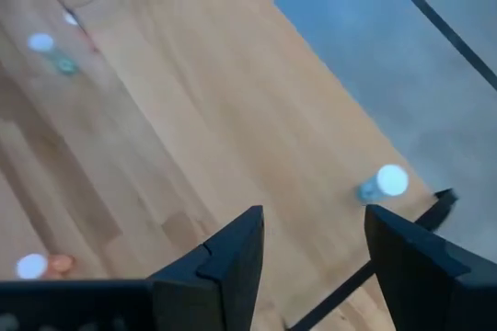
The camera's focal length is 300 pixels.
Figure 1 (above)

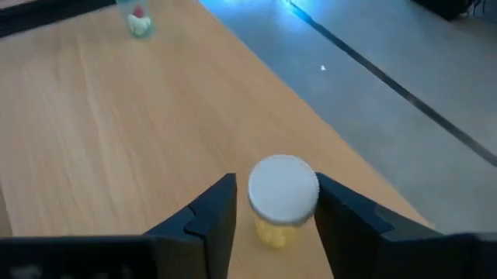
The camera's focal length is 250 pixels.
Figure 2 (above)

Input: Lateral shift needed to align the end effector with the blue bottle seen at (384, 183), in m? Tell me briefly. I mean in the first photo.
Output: 0.065 meters right to line up with the blue bottle seen at (384, 183).
